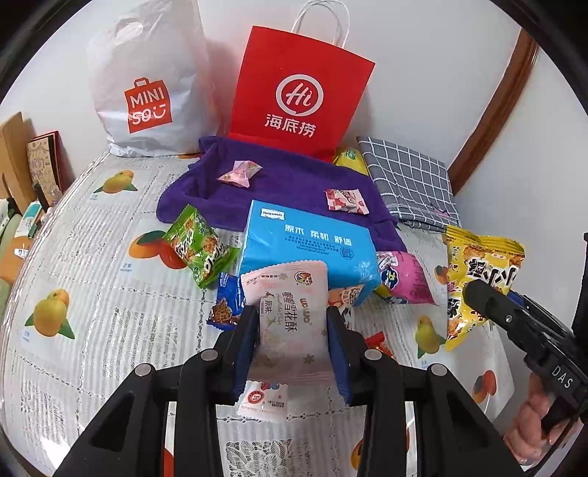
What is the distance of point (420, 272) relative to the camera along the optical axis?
252mm

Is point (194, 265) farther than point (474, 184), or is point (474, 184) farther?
point (474, 184)

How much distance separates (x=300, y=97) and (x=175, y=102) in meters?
0.215

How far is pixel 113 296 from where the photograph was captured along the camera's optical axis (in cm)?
18.3

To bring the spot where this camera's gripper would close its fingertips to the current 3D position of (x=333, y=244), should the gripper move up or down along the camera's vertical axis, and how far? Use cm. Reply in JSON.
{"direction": "up", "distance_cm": 4.6}

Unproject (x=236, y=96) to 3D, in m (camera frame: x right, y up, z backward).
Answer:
(-0.094, 0.282, -0.320)

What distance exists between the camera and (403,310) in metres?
0.289

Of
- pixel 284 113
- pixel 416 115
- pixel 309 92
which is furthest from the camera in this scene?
pixel 416 115

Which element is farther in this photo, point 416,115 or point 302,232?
point 416,115

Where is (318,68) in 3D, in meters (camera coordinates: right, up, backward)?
(0.049, 0.318, -0.285)

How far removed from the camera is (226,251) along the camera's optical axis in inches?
9.67

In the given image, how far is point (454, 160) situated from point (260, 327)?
0.807 meters

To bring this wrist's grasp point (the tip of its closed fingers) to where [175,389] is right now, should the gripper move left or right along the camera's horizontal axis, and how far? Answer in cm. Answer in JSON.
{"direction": "left", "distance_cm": 3.8}

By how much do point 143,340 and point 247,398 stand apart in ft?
0.367

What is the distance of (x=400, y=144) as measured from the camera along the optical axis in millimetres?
526

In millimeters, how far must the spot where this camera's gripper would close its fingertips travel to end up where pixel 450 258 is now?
121

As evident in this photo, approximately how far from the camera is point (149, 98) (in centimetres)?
25.6

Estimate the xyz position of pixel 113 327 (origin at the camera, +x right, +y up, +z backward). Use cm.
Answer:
(-17.6, -7.2, -16.5)

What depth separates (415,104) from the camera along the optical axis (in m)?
0.427

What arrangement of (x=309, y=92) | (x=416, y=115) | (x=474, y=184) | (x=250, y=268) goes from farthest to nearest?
(x=474, y=184), (x=416, y=115), (x=309, y=92), (x=250, y=268)

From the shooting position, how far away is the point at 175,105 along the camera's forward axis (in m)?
0.279

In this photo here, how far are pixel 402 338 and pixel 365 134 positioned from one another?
49.3 cm

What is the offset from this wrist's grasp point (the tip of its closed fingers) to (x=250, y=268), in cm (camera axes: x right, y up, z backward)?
(-3.7, 2.2, -8.1)

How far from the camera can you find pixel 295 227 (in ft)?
0.784

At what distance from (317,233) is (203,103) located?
0.310 meters

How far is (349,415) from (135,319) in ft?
0.770
